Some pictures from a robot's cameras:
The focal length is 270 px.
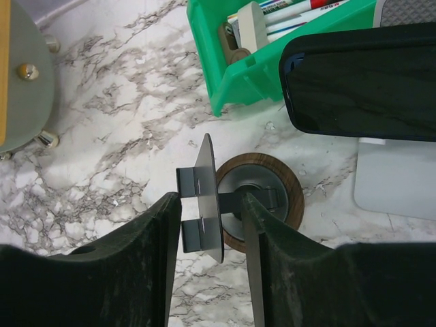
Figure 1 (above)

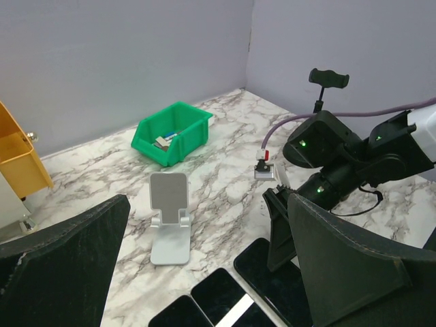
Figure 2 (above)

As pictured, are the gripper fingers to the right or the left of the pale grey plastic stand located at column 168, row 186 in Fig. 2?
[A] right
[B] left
A
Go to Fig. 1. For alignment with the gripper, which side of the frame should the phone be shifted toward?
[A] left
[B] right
A
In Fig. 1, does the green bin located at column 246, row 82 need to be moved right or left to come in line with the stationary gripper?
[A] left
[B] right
A
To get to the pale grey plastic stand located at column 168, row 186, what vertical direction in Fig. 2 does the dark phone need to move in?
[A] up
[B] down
A
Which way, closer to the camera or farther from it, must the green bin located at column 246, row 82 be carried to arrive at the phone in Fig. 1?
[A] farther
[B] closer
B
